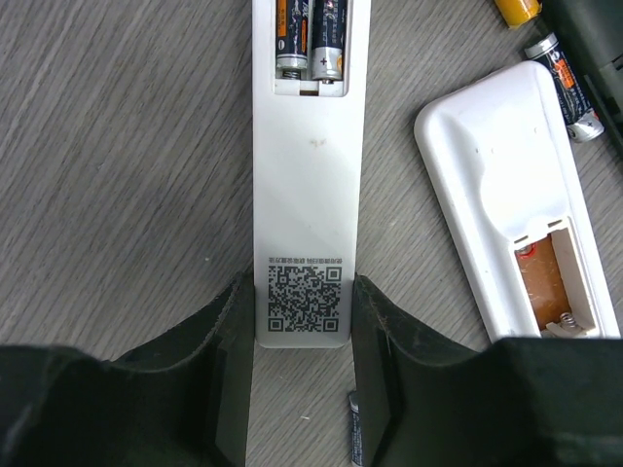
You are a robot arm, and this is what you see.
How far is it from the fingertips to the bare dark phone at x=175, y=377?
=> I don't see the bare dark phone anywhere in the frame.
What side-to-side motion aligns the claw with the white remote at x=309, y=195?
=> It's 2 mm right.
